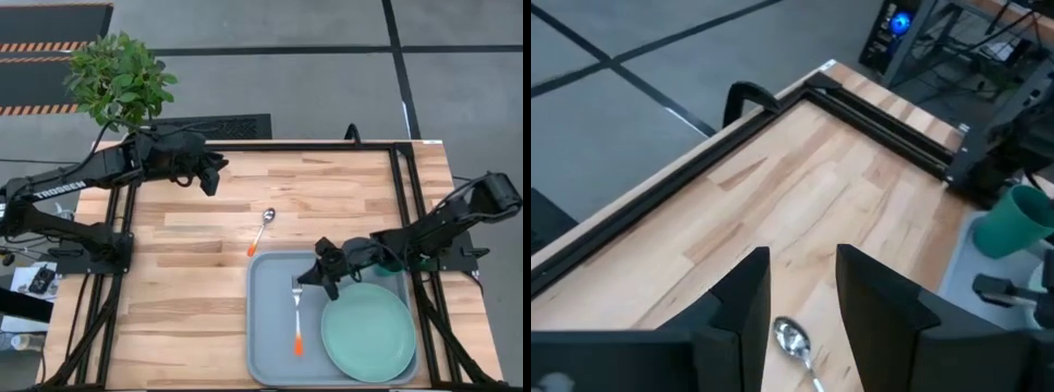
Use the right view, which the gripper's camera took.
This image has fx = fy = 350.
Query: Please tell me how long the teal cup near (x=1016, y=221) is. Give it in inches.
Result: 4.6 inches end to end.
